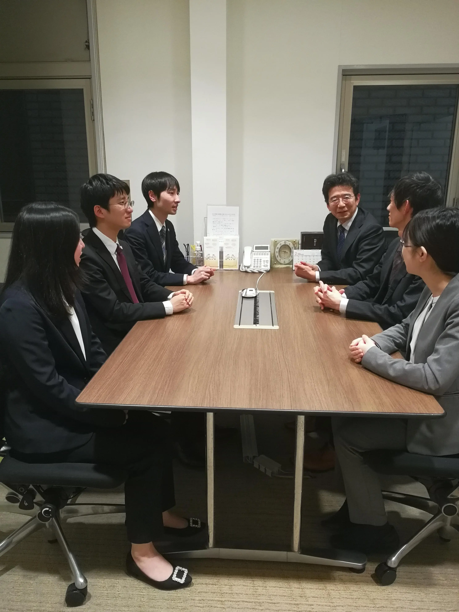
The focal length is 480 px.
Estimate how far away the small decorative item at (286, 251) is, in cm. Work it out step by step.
Edge pixels: (270, 248), (298, 248)
Physical size ≈ 18.9 cm
Size in the image = 298 - 270 = 28 px
Depth = focal length × physical size / size in the image = 480 × 18.9 / 28 = 324.0 cm
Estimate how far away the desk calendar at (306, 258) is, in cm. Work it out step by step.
Edge pixels: (292, 259), (321, 259)
Physical size ≈ 18.8 cm
Size in the image = 321 - 292 = 29 px
Depth = focal length × physical size / size in the image = 480 × 18.8 / 29 = 311.2 cm
